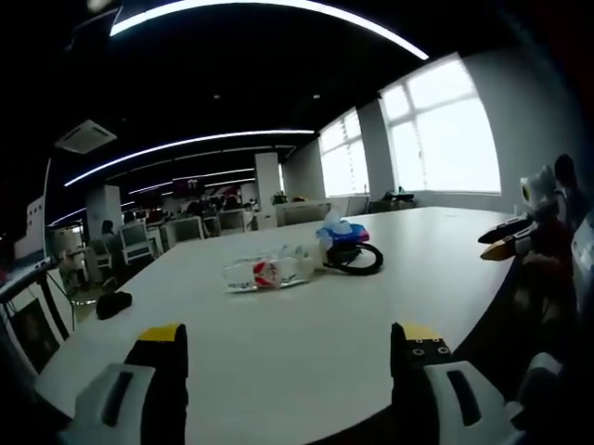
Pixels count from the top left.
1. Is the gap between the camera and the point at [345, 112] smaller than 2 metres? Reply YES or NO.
NO
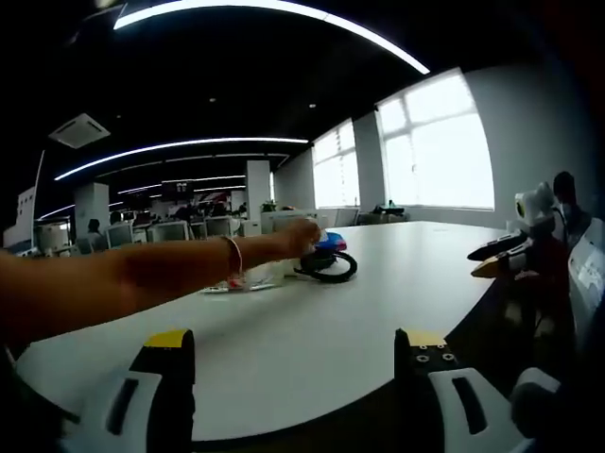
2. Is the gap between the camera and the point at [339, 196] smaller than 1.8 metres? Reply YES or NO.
NO
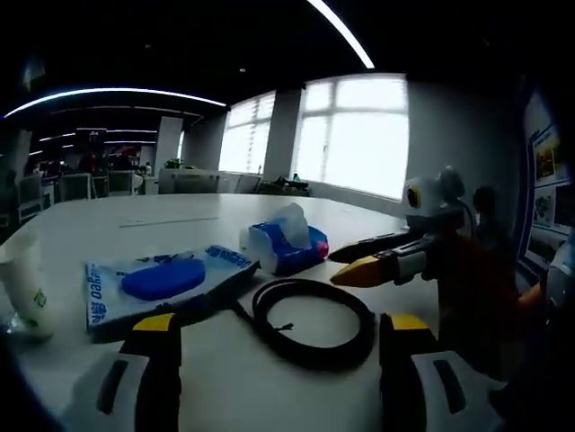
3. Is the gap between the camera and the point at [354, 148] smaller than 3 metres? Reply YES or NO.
YES
